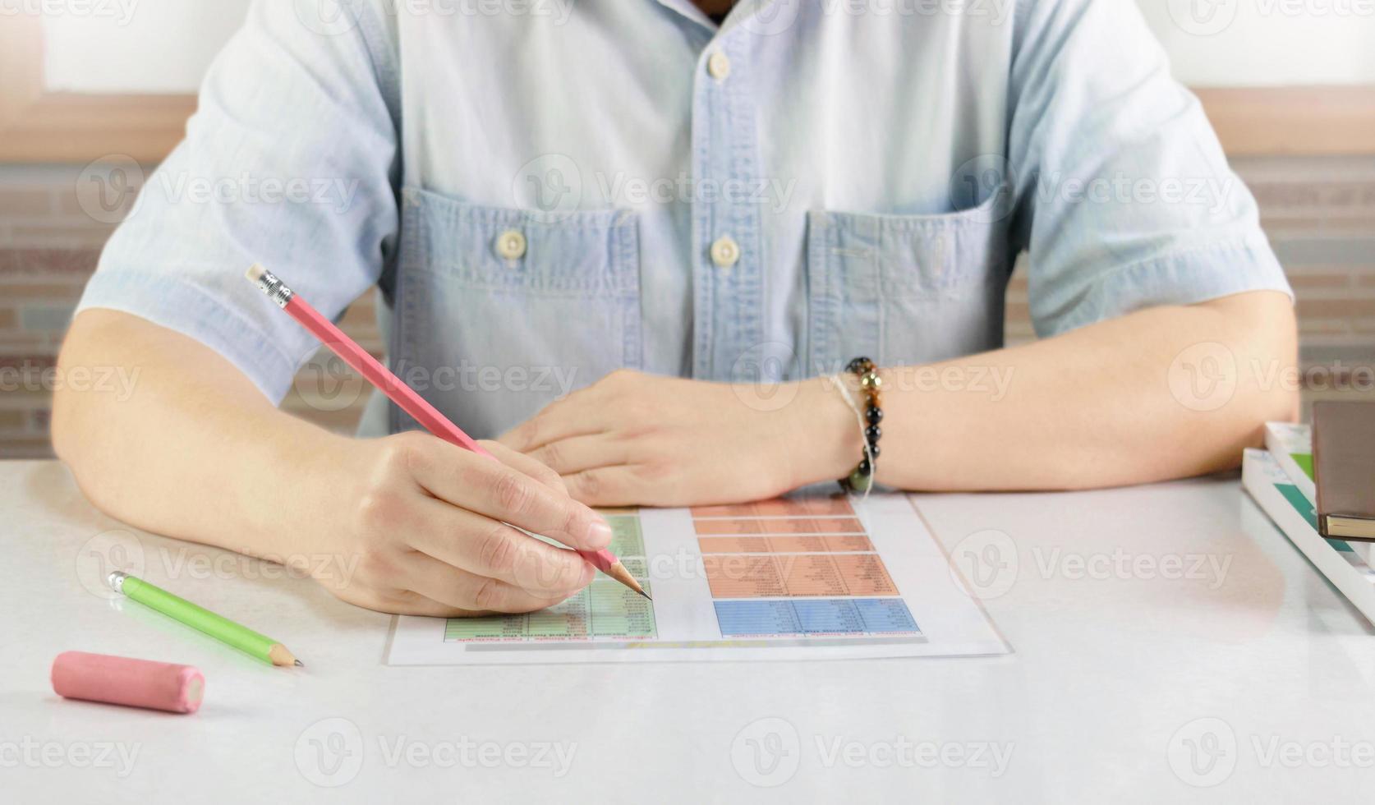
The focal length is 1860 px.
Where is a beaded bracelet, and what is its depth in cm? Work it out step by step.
Location: (866, 424)
Endpoints: (862, 491), (868, 360)
Span in the image = sqrt((868 - 862)**2 + (491 - 360)**2) = 131 px
True span ~ 5.6 cm
Distance from the camera = focal length * true span / span in the image = 1860 * 5.6 / 131 = 79.5 cm
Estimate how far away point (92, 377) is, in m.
0.78
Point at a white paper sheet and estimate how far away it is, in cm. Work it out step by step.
Location: (740, 593)
Endpoints: (393, 627), (954, 577)
Span in the image = sqrt((954 - 393)**2 + (627 - 577)**2) = 563 px
True span ~ 20.1 cm
Distance from the camera = focal length * true span / span in the image = 1860 * 20.1 / 563 = 66.4 cm
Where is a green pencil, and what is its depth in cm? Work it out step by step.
Location: (202, 619)
Endpoints: (110, 577), (303, 664)
Span in the image = sqrt((303 - 110)**2 + (664 - 577)**2) = 212 px
True span ~ 7.2 cm
Distance from the camera = focal length * true span / span in the image = 1860 * 7.2 / 212 = 63.2 cm
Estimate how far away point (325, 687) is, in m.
0.60
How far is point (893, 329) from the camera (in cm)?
95.4
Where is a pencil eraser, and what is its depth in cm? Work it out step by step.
Location: (128, 682)
Endpoints: (52, 672), (204, 691)
Span in the image = sqrt((204 - 52)**2 + (691 - 672)**2) = 153 px
True span ~ 4.8 cm
Distance from the camera = focal length * true span / span in the image = 1860 * 4.8 / 153 = 58.4 cm
